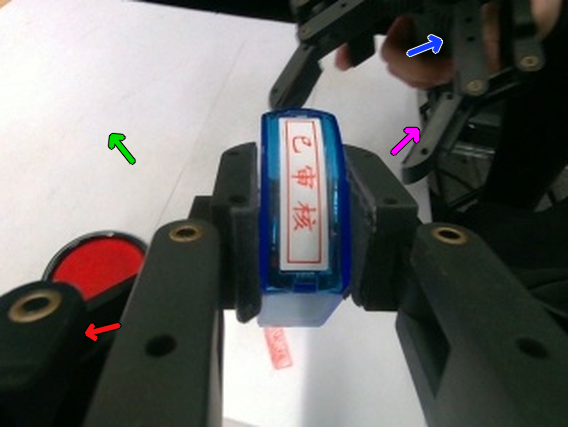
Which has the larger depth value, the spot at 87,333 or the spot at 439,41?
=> spot at 439,41
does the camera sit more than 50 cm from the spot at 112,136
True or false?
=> false
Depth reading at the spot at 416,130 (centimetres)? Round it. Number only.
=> 37
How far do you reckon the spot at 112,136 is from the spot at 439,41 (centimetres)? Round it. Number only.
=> 26
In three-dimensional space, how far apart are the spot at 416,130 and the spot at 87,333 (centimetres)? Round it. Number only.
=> 36
